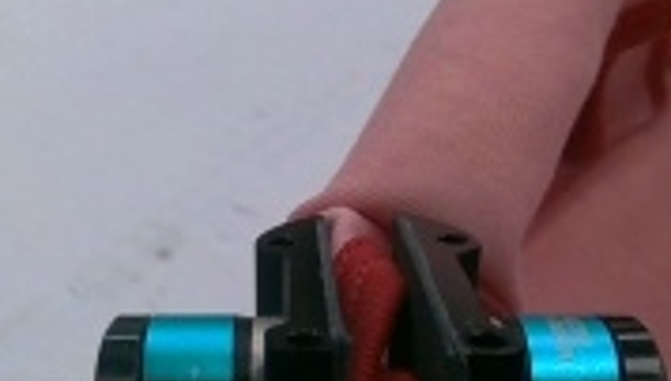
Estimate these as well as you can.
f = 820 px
Out of the spot at pixel (371, 50) and the spot at pixel (250, 311), which one is the farther away? Reply in plain English.
=> Comparing the spot at pixel (371, 50) with the spot at pixel (250, 311), the object at greater depth is the spot at pixel (371, 50).
whether the spot at pixel (133, 258) is farther from the viewer than the spot at pixel (563, 198)
=> no
The spot at pixel (145, 164) vs the spot at pixel (235, 20): is the first one farther from the camera?
=> no
From this vantage point, how far off is the spot at pixel (454, 296)? Round it. Reply in plain English.
=> Seen from the camera, the spot at pixel (454, 296) lies at a depth of 9 centimeters.
What's the as-the-crow-flies distance from the spot at pixel (250, 311) to the spot at pixel (563, 198)? Round it. Reply in plain English.
=> The spot at pixel (250, 311) and the spot at pixel (563, 198) are 12 centimeters apart.
